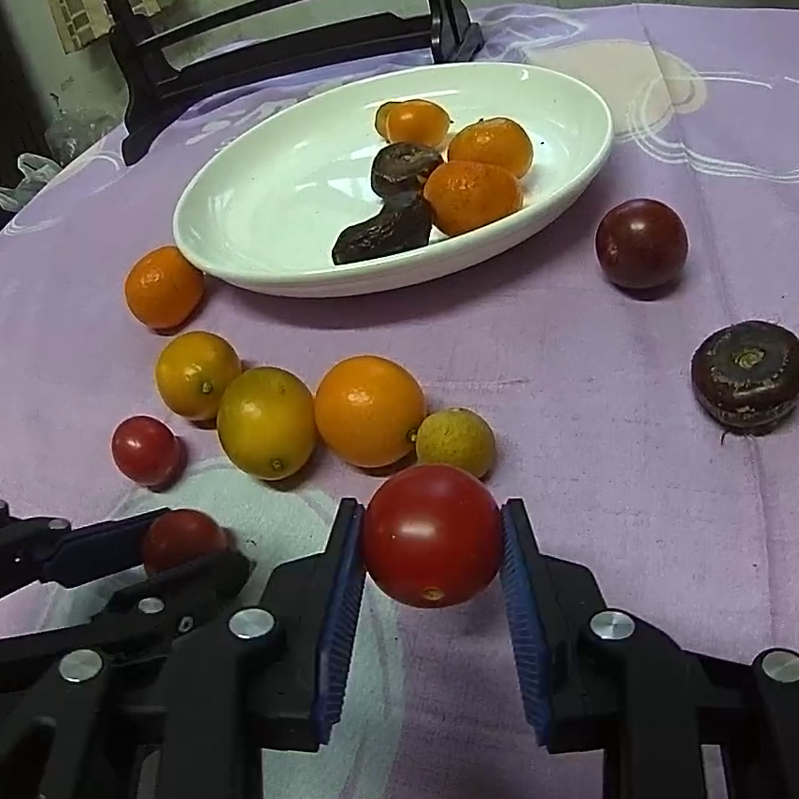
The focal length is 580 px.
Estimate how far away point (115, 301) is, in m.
0.32
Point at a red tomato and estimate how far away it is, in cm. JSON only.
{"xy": [432, 528], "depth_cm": 10.6}
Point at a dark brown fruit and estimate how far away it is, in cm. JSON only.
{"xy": [749, 372], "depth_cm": 17.1}
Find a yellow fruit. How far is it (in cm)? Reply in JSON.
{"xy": [266, 414], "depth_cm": 18.9}
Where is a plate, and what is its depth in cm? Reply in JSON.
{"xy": [261, 216], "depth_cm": 33.4}
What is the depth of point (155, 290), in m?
0.27
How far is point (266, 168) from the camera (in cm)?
37.0
